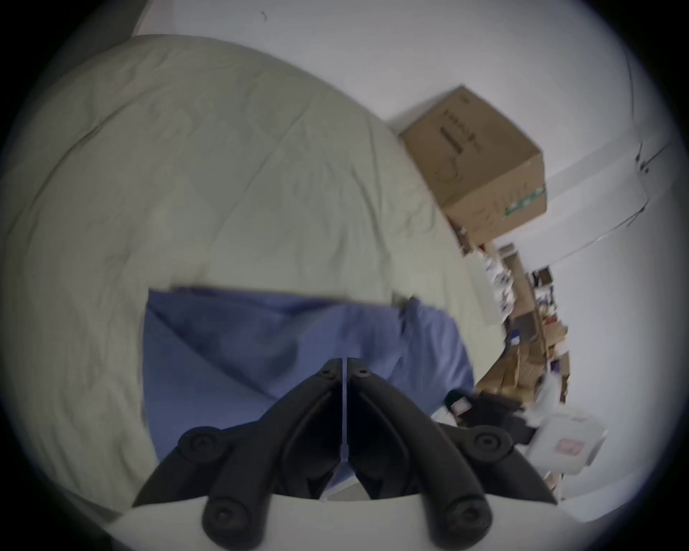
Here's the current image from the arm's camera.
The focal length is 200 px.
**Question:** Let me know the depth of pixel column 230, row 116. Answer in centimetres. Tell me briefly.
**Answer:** The camera is separated from pixel column 230, row 116 by 21.3 centimetres.

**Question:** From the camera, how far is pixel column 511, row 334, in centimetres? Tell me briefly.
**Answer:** Looking through the camera, pixel column 511, row 334 is about 75.3 centimetres away.

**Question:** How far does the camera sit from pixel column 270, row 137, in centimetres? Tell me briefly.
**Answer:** Pixel column 270, row 137 is at a depth of 24.9 centimetres.

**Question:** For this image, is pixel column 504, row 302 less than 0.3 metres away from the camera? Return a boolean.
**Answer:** False

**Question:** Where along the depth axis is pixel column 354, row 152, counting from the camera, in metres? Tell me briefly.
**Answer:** The camera sees pixel column 354, row 152 at a depth of 0.400 metres.

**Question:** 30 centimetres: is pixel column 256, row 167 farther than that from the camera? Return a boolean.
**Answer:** False

